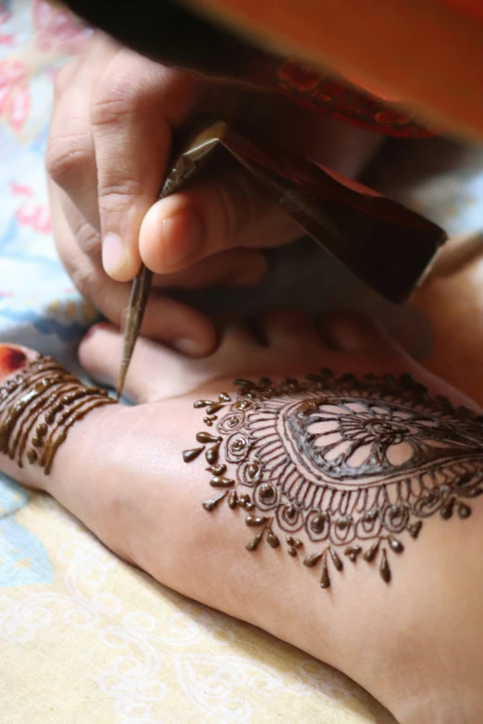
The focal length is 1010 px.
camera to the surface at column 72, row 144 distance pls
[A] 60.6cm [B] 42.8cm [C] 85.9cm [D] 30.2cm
[D] 30.2cm

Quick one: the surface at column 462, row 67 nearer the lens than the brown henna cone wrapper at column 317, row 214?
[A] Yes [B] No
[A] Yes

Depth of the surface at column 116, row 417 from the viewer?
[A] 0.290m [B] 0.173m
[A] 0.290m

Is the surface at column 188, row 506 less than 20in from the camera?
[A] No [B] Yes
[B] Yes

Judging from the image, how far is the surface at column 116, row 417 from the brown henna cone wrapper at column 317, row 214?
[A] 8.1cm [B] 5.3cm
[A] 8.1cm

